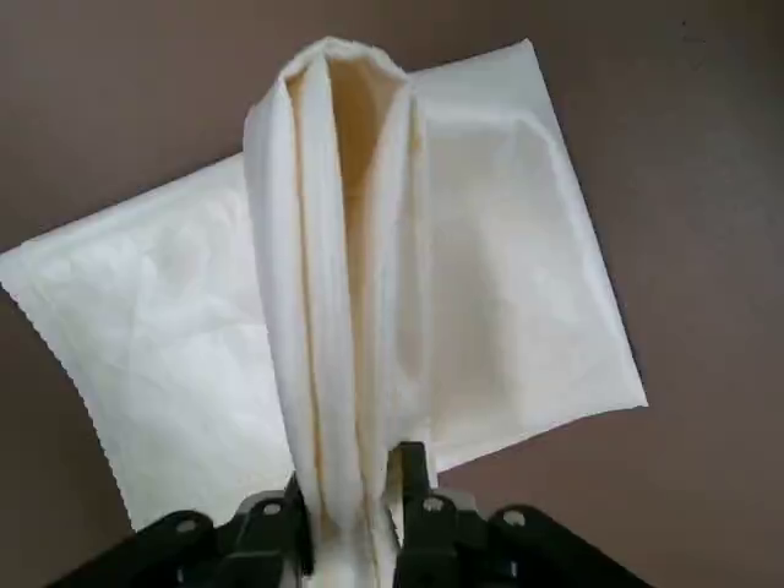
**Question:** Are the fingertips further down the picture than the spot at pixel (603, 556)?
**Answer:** no

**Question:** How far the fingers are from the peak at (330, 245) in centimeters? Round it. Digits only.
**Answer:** 8

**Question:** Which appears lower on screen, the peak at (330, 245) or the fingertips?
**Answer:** the fingertips

